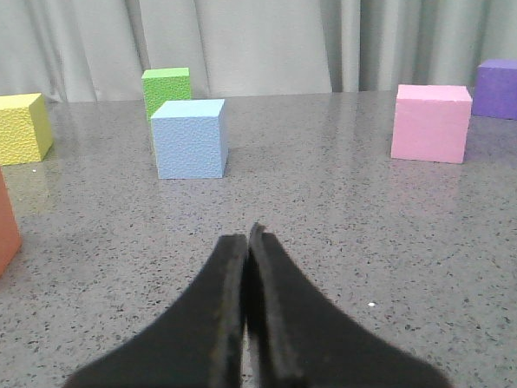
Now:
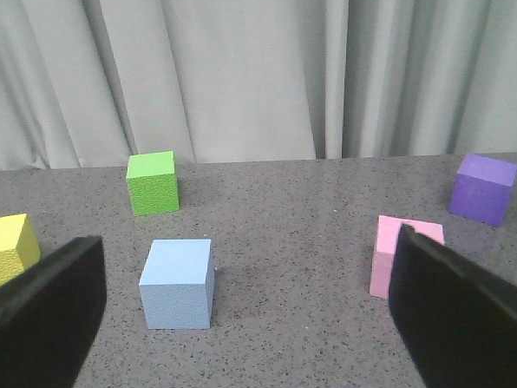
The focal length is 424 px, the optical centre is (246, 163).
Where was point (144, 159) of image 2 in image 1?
[159, 71]
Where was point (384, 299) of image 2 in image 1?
[407, 159]
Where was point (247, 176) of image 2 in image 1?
[262, 102]
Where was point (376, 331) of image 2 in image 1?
[399, 176]
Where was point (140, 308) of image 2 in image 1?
[151, 168]
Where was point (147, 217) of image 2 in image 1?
hidden
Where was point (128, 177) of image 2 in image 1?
[143, 79]
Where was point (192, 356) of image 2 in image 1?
[203, 192]
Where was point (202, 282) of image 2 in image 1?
[215, 116]
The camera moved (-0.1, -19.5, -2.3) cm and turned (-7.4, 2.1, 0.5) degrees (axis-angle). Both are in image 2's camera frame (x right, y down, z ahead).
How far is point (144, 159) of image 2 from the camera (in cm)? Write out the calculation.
Same point in image 1: (159, 71)
Lens distortion: small
With the camera's turn undone = (159, 71) rotated by (7.4, -2.1, -0.5) degrees = (138, 11)
Shift in y = 11 - 159 = -148 px
Pixels from centre = 11 - 163 = -152 px
Depth = (focal length × move down - pixels from centre × move ahead) / shift = (424 × (-19.5) - (-152) × (-2.3)) / (-148) = (-8268 - 349.6) / (-148) = -8617.6 / (-148) = 58.2 cm
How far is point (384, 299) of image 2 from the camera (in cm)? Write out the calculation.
Same point in image 1: (407, 159)
Lens distortion: small
With the camera's turn undone = (407, 159) rotated by (7.4, -2.1, -0.5) degrees = (391, 103)
Shift in y = 103 - 299 = -196 px
Pixels from centre = 103 - 163 = -60 px
Depth = (focal length × move down - pixels from centre × move ahead) / shift = (424 × (-19.5) - (-60) × (-2.3)) / (-196) = (-8268 - 138) / (-196) = -8406 / (-196) = 42.9 cm
